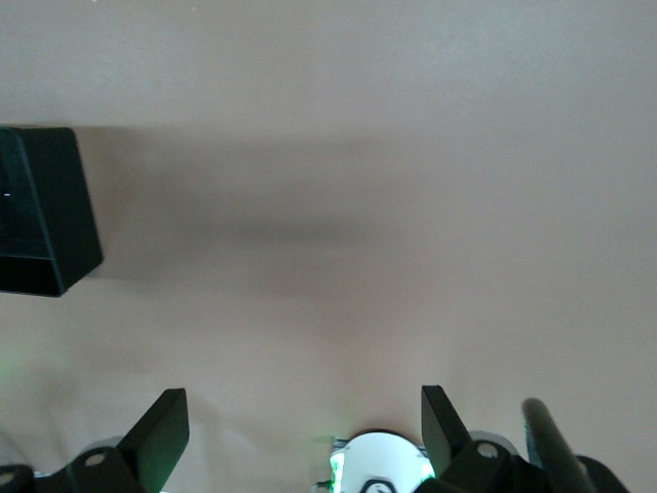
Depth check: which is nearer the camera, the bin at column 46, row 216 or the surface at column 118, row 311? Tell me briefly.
That's the bin at column 46, row 216.

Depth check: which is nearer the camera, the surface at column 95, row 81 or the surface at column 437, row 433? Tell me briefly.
That's the surface at column 437, row 433.

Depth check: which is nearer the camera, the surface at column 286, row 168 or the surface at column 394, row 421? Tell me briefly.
That's the surface at column 286, row 168.

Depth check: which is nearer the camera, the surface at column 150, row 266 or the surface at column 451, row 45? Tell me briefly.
That's the surface at column 451, row 45.

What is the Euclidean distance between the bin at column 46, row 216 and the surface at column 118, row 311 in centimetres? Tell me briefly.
About 23.2 cm apart.

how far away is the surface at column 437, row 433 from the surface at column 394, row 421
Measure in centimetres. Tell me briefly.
I'd say 61.2 cm.

